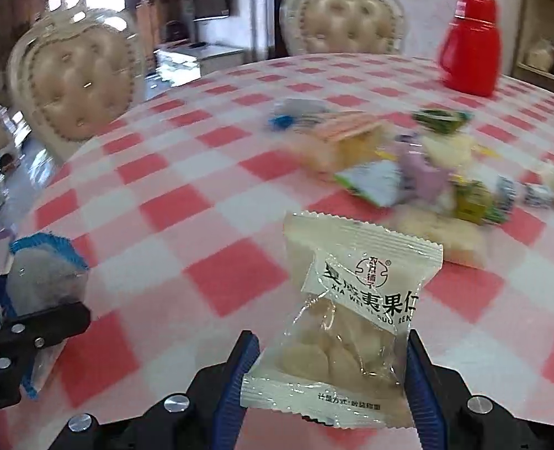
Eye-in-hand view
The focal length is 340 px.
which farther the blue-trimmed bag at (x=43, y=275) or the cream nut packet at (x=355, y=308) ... the blue-trimmed bag
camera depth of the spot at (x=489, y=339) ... 0.17 m
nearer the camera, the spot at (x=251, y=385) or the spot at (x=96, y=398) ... the spot at (x=251, y=385)
